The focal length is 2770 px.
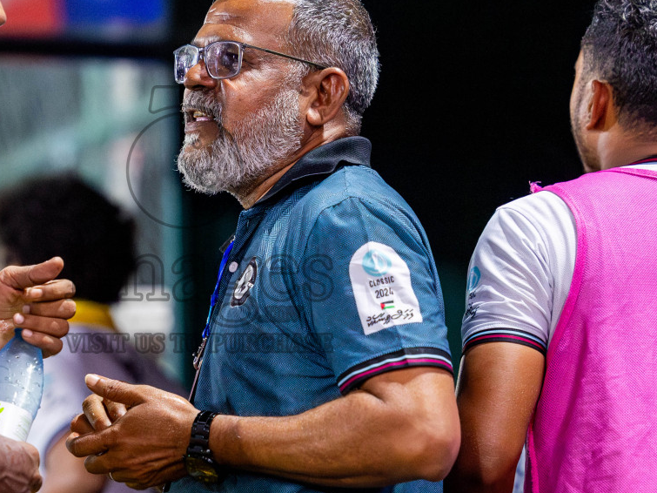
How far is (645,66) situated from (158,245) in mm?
6688

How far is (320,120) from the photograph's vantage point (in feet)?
18.5

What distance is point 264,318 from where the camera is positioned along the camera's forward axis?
499 cm

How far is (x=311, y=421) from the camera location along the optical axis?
469cm

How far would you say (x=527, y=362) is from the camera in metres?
5.06

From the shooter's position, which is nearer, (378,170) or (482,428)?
(482,428)

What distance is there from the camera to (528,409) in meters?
5.06

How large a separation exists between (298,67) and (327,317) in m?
1.02

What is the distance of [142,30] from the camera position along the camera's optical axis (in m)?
11.1

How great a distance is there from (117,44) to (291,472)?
6.99 meters

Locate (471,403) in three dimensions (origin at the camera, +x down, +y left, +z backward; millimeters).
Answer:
(287, -260, -5075)

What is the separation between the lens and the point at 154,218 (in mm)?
11977

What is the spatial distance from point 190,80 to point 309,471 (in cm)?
133

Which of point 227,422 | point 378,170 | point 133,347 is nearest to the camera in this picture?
point 227,422

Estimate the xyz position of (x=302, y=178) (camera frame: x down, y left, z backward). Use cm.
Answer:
(-13, 5, -531)

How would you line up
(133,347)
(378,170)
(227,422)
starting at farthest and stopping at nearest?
(378,170) > (133,347) > (227,422)

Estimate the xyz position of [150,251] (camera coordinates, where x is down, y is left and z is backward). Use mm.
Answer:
(21, 778, -12064)

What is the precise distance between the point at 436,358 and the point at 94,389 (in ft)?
2.43

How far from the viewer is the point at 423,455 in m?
4.50

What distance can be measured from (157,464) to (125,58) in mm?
7052

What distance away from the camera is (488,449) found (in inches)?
195

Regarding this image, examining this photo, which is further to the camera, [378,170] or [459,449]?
[378,170]

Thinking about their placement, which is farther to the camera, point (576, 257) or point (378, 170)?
point (378, 170)
